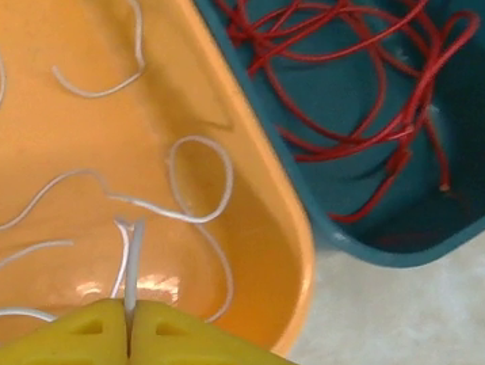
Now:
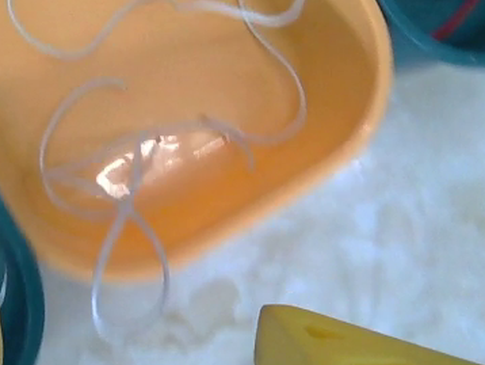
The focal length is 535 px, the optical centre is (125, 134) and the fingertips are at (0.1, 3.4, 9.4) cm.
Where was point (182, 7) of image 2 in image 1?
[111, 185]
